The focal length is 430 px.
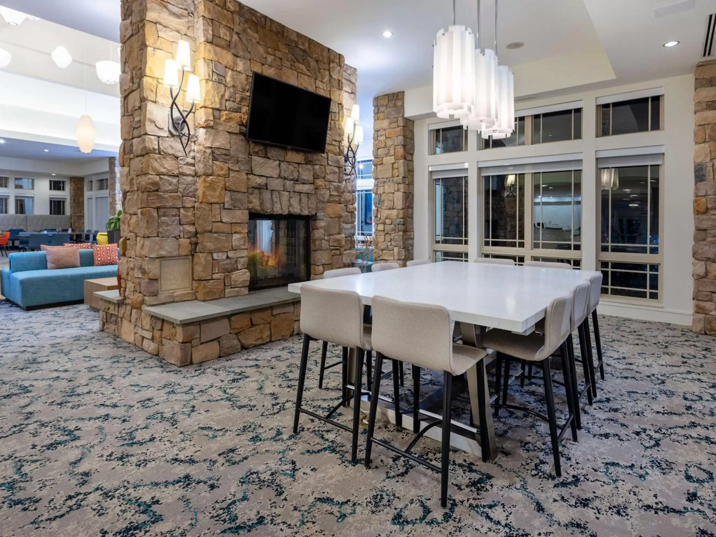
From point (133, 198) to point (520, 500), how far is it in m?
3.71

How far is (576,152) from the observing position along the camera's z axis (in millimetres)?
5565

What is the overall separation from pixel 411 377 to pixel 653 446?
1.59 metres

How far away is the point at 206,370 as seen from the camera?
3439 millimetres

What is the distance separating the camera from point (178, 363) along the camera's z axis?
3506mm

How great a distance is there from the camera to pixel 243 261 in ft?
14.1

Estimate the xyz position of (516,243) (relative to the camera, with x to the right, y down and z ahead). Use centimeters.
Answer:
(228, -36, 625)

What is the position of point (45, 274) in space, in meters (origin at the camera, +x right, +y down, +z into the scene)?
(-4.20, 0.07, 5.80)

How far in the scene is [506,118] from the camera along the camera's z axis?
321 centimetres

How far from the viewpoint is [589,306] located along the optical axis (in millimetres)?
2813

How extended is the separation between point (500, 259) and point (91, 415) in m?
3.78

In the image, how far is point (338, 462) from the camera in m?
2.12

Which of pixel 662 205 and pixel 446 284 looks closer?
pixel 446 284

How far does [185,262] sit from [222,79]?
1718 millimetres

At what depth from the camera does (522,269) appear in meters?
3.64

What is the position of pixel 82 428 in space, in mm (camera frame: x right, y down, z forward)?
(-1561, 906, 2453)

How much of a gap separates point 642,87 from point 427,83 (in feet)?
8.67

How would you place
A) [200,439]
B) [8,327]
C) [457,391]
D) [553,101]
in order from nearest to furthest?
[200,439] → [457,391] → [8,327] → [553,101]

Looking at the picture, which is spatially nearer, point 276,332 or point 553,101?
point 276,332

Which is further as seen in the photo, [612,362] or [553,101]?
[553,101]

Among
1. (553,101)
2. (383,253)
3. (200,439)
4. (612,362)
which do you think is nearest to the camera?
(200,439)

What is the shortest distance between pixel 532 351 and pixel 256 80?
3497mm

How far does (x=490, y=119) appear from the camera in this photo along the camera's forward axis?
9.79ft
